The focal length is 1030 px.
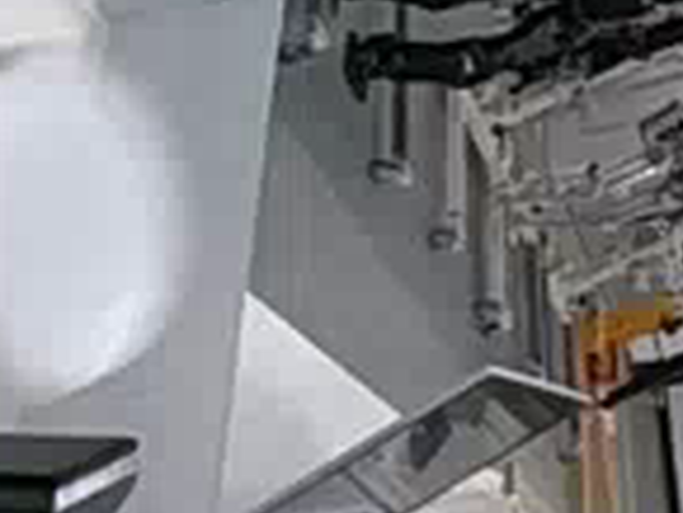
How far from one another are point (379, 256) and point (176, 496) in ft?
10.02

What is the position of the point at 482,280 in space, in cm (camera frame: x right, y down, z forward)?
(60.2, 10.0, 431.3)

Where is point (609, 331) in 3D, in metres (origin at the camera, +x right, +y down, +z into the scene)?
(1.631, 0.466, 6.096)

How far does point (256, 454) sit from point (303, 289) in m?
2.02

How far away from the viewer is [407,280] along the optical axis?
3.63 metres

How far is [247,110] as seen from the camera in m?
0.44

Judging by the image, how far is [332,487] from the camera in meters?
0.74

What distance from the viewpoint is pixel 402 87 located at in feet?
11.46

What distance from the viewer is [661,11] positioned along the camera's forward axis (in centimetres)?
297.6

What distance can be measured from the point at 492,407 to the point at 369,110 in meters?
2.84

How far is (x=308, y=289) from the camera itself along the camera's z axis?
2886 millimetres

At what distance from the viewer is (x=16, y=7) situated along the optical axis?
1.484 feet

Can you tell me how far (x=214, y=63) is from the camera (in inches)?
18.35

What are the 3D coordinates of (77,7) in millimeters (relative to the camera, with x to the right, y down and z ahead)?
(-114, -112, 486)

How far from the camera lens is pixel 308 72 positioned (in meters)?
3.08
